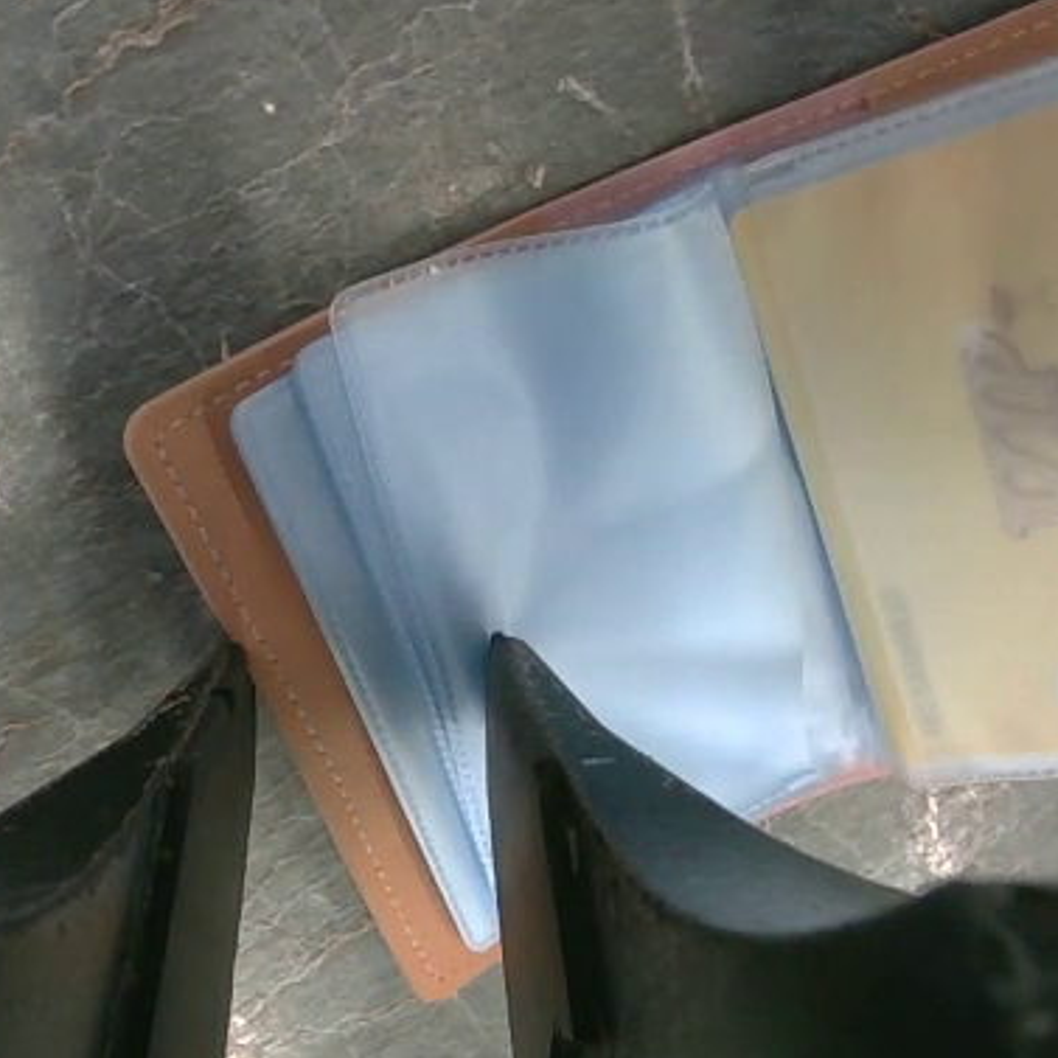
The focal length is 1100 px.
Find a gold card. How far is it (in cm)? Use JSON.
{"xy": [1014, 315], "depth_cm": 13.8}
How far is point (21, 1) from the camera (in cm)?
12.0
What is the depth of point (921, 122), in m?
0.134
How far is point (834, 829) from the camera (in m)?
0.183
